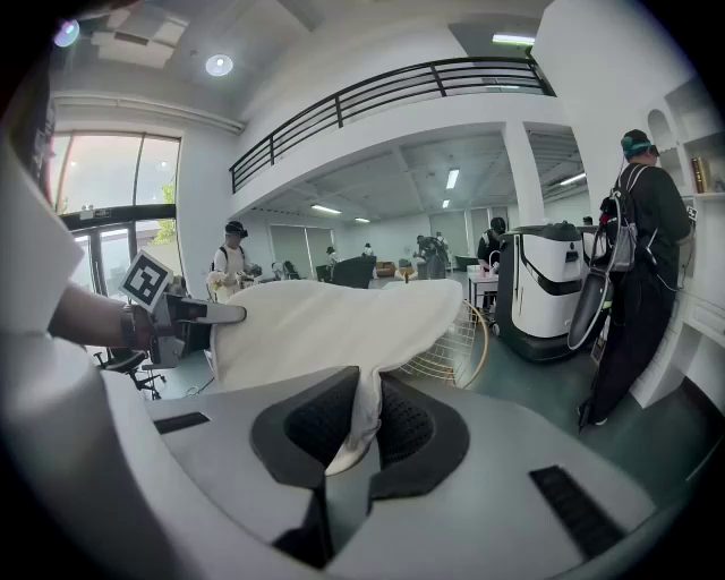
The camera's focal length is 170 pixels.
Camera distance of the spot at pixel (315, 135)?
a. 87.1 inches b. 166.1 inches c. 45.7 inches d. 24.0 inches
a
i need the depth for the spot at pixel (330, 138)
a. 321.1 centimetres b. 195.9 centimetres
b
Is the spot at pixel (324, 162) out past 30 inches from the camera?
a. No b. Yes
b
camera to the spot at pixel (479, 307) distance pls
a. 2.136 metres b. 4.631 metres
a
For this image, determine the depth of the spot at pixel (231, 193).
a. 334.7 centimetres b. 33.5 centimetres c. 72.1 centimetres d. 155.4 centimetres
a
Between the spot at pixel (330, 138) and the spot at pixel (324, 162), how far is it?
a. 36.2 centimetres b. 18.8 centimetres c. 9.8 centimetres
a
